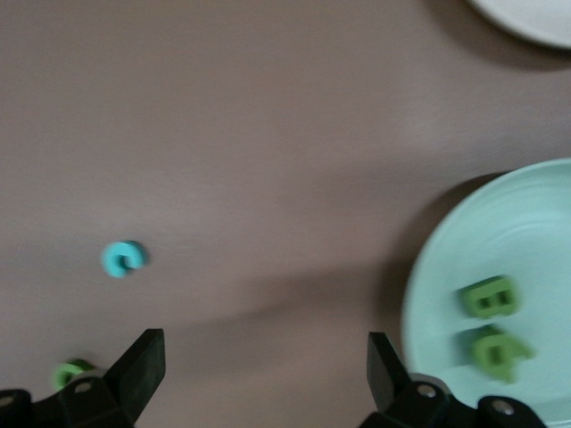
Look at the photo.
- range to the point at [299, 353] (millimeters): 240
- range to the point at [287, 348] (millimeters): 240
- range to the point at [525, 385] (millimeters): 230
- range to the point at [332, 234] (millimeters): 235
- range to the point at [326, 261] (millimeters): 236
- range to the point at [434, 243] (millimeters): 222
